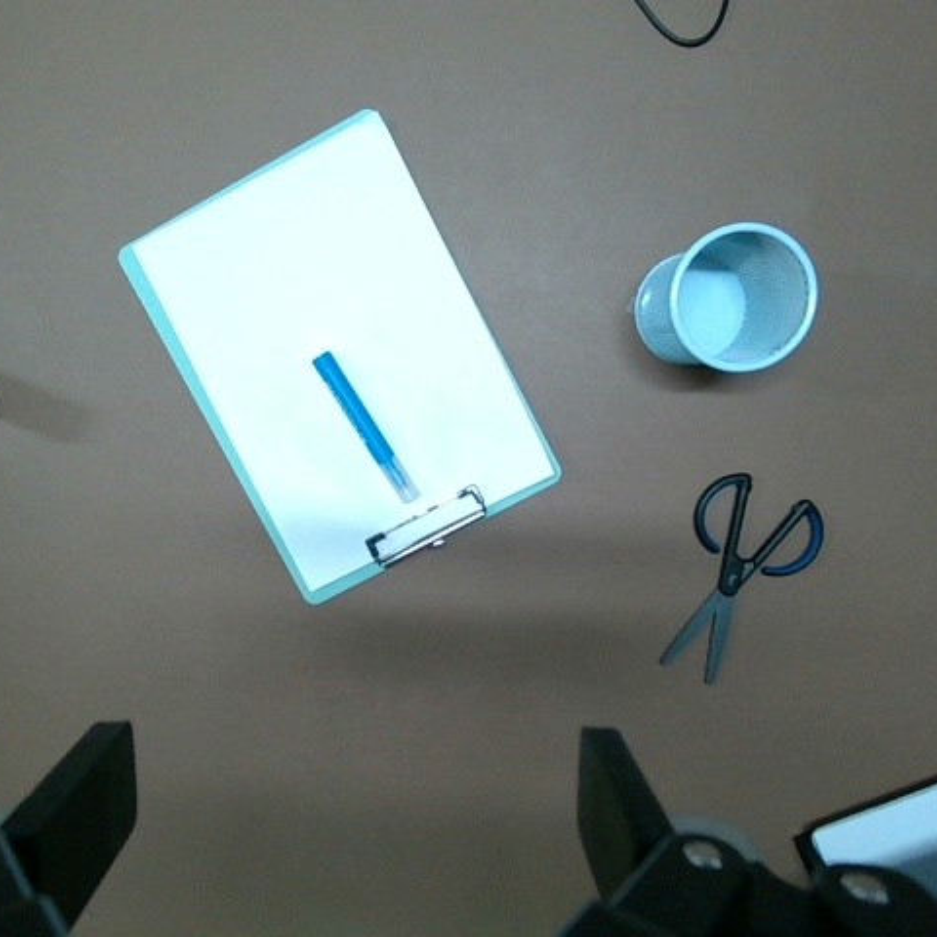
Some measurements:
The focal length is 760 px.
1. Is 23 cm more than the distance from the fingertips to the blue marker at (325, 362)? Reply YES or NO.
NO
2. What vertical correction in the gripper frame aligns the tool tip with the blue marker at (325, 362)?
up by 9.4 cm
